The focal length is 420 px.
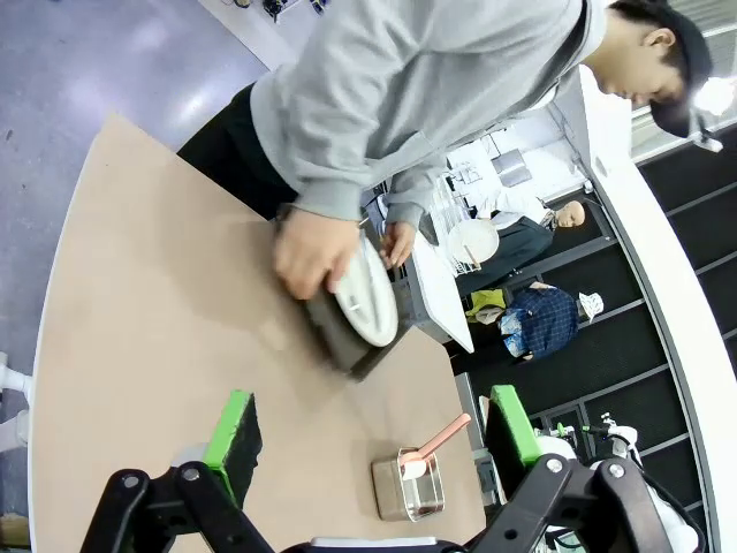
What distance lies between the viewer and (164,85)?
1.700 meters

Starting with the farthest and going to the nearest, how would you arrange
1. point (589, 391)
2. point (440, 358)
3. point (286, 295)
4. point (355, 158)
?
point (589, 391)
point (440, 358)
point (286, 295)
point (355, 158)

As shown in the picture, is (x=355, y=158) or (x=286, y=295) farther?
(x=286, y=295)

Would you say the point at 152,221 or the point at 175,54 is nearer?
the point at 152,221

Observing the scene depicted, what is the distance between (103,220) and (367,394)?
1.738 ft

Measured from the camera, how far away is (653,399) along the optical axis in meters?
3.387

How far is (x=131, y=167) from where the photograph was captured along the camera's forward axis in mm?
409

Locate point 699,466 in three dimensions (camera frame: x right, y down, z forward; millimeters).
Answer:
(3158, 1742, 2784)

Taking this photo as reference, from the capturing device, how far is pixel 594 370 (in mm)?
3880

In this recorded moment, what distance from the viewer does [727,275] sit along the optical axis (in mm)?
3036

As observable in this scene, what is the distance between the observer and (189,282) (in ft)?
1.453

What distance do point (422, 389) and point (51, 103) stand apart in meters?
1.550

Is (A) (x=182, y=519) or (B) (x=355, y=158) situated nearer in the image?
(A) (x=182, y=519)

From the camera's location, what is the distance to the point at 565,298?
2.989 m

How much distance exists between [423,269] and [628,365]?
3428mm

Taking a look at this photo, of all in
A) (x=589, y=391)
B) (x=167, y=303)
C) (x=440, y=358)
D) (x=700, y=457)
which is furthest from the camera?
(x=589, y=391)

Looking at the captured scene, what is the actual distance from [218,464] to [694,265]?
4.613 metres

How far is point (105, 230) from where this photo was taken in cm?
35.3

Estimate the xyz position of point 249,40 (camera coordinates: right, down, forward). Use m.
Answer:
(-0.864, -1.763, 2.613)

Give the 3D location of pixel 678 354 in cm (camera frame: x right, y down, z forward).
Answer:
(296.8, 68.1, 317.0)

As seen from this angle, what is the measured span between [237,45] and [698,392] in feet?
15.935

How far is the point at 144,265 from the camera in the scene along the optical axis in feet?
1.278

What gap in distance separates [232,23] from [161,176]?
274.0 cm
